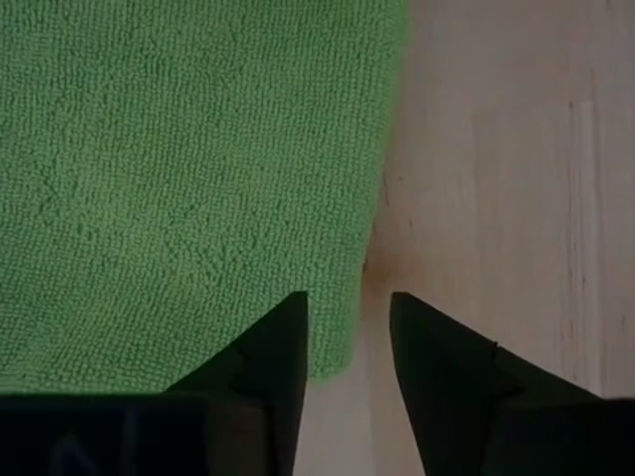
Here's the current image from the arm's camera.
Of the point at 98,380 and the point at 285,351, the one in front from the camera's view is the point at 285,351.
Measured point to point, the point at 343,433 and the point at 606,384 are 11.2 cm apart.
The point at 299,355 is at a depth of 8.4 cm.
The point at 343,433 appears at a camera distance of 16.9 cm.
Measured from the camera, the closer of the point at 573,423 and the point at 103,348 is the point at 573,423.
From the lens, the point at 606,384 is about 17.7 cm away.
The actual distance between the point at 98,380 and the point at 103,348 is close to 1.2 cm.
